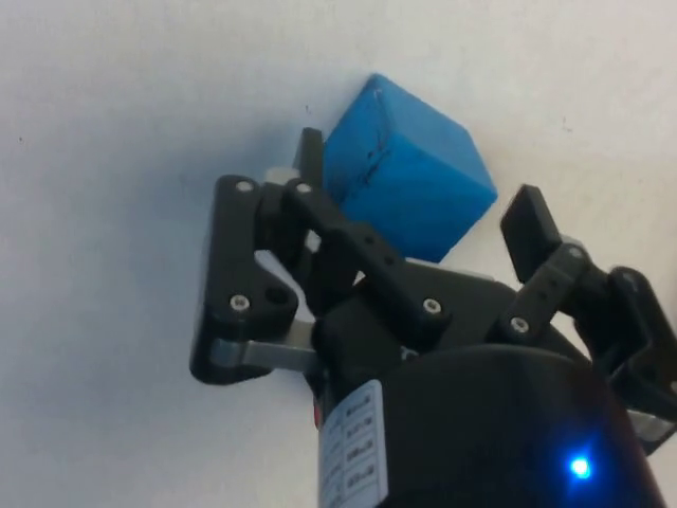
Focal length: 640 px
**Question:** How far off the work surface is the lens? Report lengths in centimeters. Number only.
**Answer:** 23.8

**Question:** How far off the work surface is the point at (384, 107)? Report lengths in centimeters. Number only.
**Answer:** 2.9

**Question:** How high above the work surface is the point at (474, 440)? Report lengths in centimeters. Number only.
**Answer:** 17.7

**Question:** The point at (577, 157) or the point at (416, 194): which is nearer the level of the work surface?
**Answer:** point at (577, 157)

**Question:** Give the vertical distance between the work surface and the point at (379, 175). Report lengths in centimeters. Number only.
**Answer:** 5.3

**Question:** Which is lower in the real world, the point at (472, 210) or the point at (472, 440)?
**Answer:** point at (472, 210)

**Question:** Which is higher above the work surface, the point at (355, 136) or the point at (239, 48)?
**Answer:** point at (355, 136)

